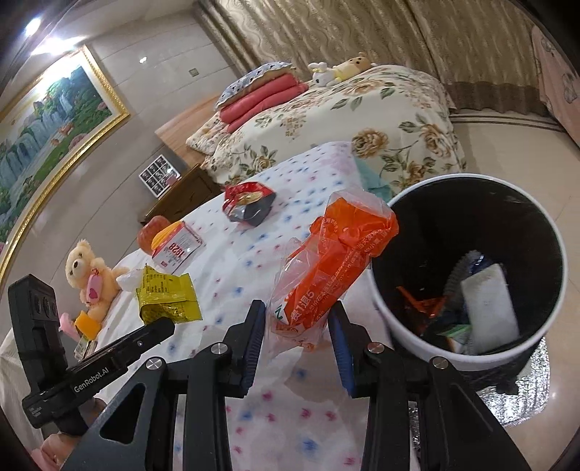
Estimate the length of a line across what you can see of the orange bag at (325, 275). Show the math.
True size ≈ 3.4 cm
Opposite edges: (293, 252), (345, 290)
Apparent size = √((345 - 293)² + (290 - 252)²) = 64 px
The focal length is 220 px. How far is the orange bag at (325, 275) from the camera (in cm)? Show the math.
Depth = focal length · true size / apparent size = 220 · 3.4 / 64 = 11.7 cm
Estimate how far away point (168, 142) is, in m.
1.36
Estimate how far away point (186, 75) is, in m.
1.44
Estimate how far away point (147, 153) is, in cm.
136.4
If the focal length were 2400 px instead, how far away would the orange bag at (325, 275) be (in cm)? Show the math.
Depth = focal length · true size / apparent size = 2400 · 3.4 / 64 = 127.5 cm
